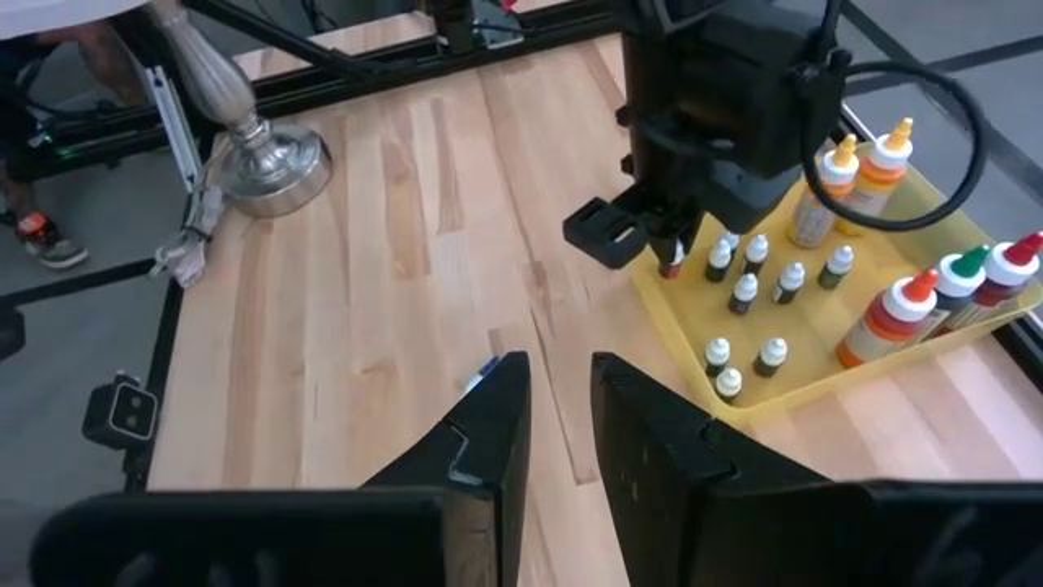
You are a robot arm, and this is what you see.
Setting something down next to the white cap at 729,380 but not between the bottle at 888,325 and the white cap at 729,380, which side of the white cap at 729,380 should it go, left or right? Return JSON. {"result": "left"}
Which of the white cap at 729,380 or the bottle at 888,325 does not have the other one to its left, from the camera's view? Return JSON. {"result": "the white cap"}
